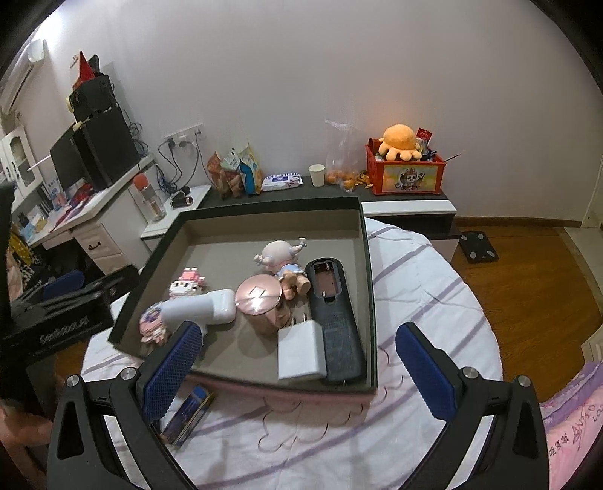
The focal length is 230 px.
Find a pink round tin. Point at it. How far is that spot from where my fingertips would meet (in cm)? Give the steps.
Where the fingertips would meet: at (298, 322), depth ~ 12.9 cm
Pink round tin: at (258, 298), depth ~ 20.9 cm
Forward = object depth - fingertip depth = 20.9 - 12.9 = 8.0 cm
Right of the fingertips ~ -3.6 cm
Down from the fingertips ~ 0.0 cm
Straight-line distance = sqrt(forward**2 + right**2 + down**2) = sqrt(8.0**2 + (-3.6)**2 + 0.0**2) = 8.8 cm
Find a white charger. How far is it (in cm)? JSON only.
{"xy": [302, 351], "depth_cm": 19.1}
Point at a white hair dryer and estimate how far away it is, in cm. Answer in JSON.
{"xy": [204, 309], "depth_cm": 21.9}
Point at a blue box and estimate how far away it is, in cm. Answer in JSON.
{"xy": [189, 415], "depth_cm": 17.2}
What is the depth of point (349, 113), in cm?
89.0
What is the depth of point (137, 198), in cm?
94.5
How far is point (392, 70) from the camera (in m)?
0.71
